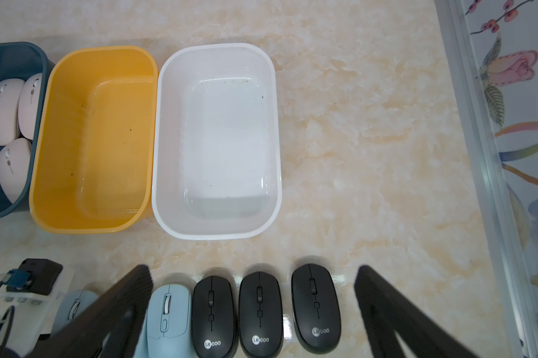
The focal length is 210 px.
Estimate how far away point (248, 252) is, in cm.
31.3
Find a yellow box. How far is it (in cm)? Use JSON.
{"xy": [90, 188], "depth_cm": 34.1}
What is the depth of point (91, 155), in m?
0.352
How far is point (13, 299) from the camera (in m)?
0.223
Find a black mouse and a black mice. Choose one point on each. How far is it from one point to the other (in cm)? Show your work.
Black mouse: at (214, 330), depth ≈ 26.9 cm
Black mice: at (314, 294), depth ≈ 27.4 cm
Gap in the image plane ≈ 13.3 cm
Depth gap = 27.4 - 26.9 = 0.5 cm
Total distance = √(gap in the image plane² + depth gap²) = √(13.3² + 0.5²) = 13.3 cm
